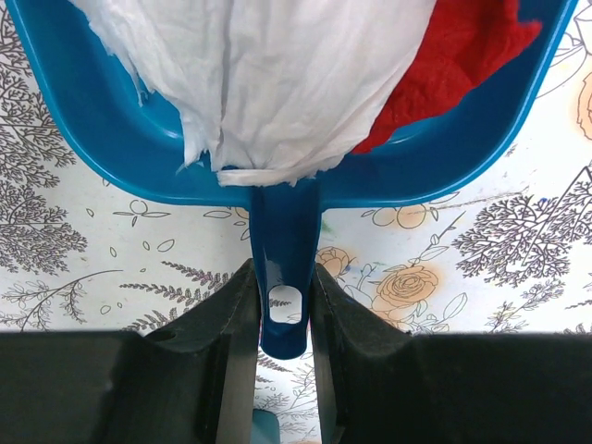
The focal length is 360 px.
Tell me the distance from the camera to point (189, 43). Measure in centimeters.
7.5
Tell me the distance from the camera to point (438, 104). Measure in centimeters.
8.4
Tell me the distance from the camera to point (303, 311). Measure in centimeters.
13.3
Tell me the distance from the camera to point (375, 196). Measure in centimeters.
9.8
